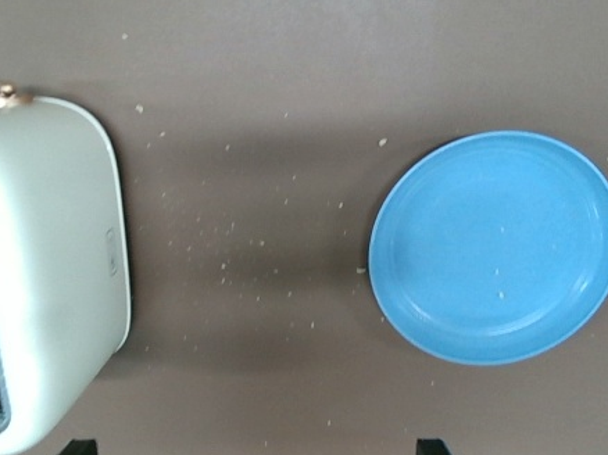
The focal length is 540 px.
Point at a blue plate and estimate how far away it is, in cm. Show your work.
Pixel: (497, 244)
Edges: (496, 132), (496, 364)
Apparent size = 364 - 132 = 232 px
Actual size ≈ 19.7 cm
Depth = focal length × actual size / apparent size = 540 × 19.7 / 232 = 45.9 cm
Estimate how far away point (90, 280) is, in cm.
39.3
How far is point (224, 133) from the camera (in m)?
0.433
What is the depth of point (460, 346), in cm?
46.8
